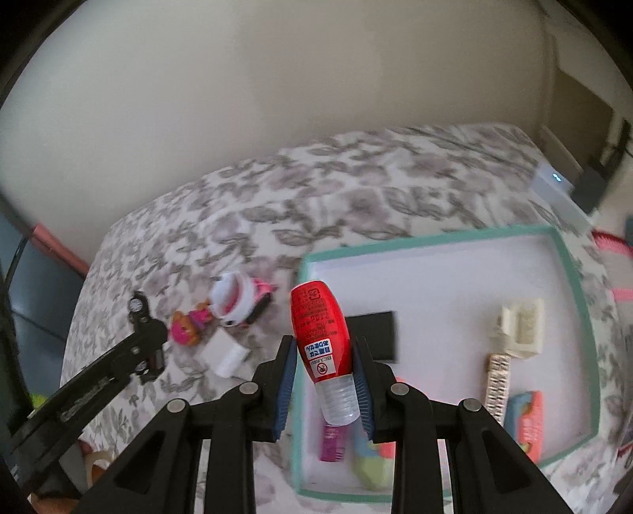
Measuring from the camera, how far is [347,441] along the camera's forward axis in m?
0.175

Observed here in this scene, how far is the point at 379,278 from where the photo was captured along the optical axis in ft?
0.791

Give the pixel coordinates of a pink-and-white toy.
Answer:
[237, 301]

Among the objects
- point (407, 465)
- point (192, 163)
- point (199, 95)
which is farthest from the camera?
point (192, 163)

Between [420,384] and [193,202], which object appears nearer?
[420,384]

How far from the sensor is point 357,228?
283 millimetres

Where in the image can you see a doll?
[186, 328]

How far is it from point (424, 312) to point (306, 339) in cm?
14.2

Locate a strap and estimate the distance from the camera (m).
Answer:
[498, 387], 0.145 m

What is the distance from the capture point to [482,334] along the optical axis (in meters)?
0.183

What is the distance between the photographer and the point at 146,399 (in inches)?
10.25

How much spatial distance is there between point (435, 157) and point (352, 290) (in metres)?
0.245

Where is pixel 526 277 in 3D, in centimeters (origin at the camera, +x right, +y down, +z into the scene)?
(21.5, -0.1, 18.7)

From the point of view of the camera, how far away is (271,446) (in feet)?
0.641

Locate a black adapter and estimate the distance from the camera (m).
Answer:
[376, 336], 0.188 m

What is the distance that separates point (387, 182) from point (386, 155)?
6.4 centimetres

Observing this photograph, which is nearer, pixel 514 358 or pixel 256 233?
pixel 514 358

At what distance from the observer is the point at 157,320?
14.7 cm

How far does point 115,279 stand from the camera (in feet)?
1.464

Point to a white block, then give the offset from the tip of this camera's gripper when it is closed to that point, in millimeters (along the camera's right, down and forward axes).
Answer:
[226, 352], offset (-99, 40, 101)

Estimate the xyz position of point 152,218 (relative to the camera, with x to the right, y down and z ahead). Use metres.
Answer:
(-0.434, -0.154, 0.504)

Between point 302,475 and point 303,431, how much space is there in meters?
0.044

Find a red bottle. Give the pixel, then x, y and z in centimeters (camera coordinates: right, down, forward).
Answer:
(321,336), at (0.0, 2.7, 11.3)
